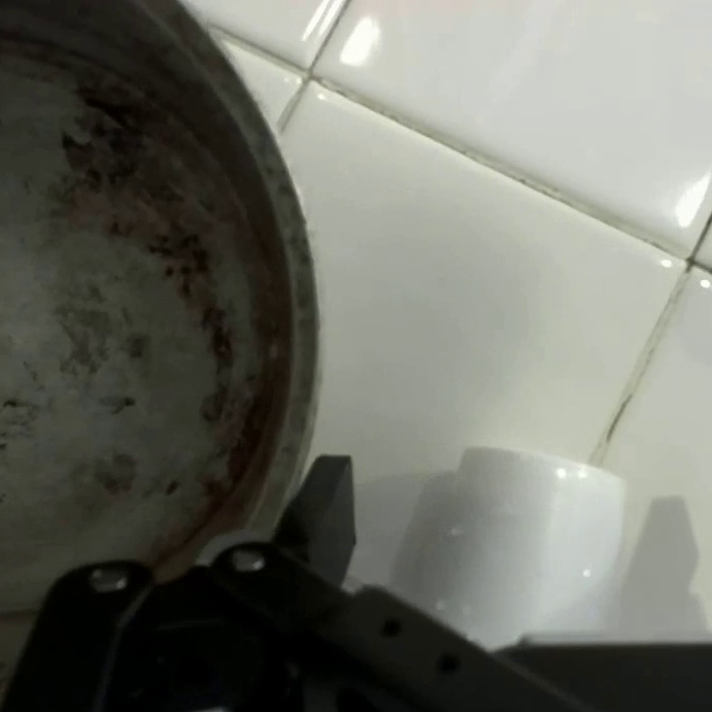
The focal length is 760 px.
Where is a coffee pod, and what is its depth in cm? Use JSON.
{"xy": [520, 541], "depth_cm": 18.3}
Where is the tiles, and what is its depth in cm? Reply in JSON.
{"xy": [466, 309], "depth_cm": 19.3}
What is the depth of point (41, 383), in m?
0.190
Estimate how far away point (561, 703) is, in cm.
7.5
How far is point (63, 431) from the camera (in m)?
0.190
